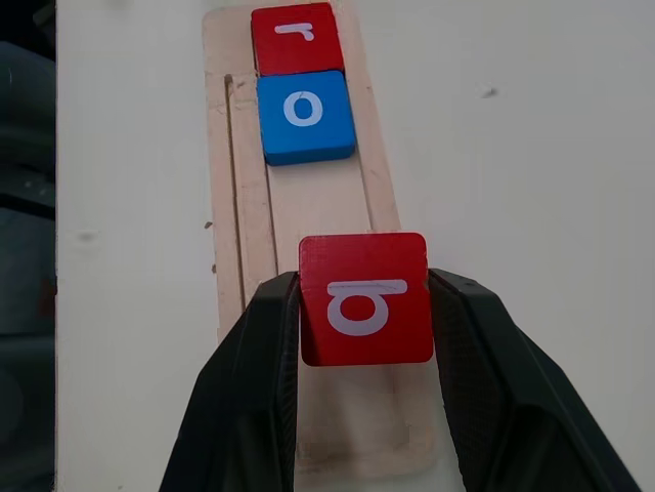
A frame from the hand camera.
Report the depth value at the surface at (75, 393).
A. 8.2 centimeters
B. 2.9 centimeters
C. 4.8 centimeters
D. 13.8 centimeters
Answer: D.
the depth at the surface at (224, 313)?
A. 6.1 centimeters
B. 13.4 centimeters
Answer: B.
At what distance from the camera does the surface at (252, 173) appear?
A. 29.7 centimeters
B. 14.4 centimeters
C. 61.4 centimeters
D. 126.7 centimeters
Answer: B.
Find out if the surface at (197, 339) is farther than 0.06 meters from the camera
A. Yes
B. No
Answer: A.
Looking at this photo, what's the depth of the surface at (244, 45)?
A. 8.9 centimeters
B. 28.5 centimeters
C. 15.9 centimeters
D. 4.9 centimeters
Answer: C.
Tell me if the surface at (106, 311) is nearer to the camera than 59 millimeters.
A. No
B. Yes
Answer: A.
